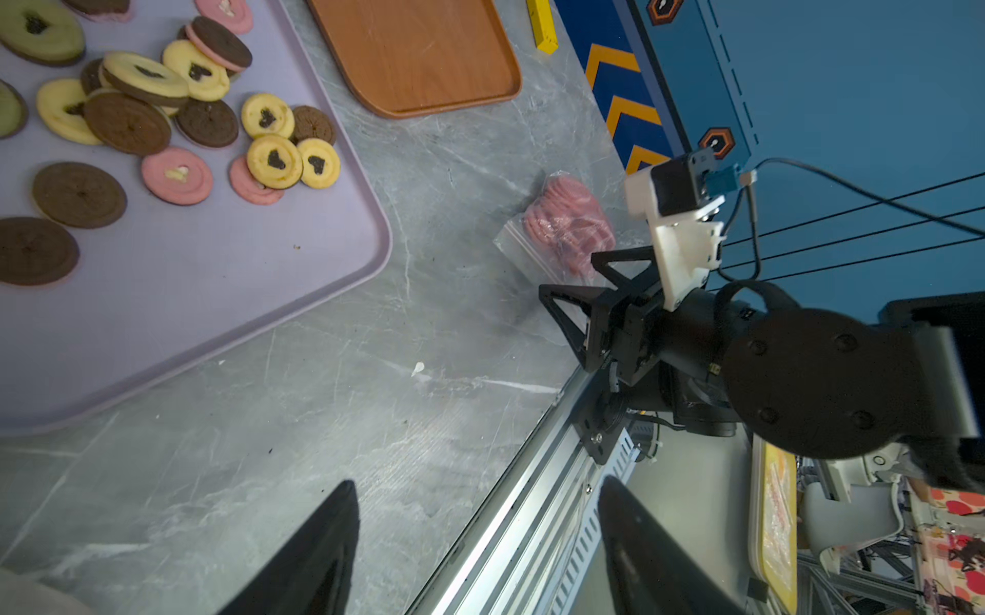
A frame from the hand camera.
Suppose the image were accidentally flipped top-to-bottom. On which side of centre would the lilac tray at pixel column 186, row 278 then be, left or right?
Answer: Left
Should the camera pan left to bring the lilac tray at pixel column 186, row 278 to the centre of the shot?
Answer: Yes
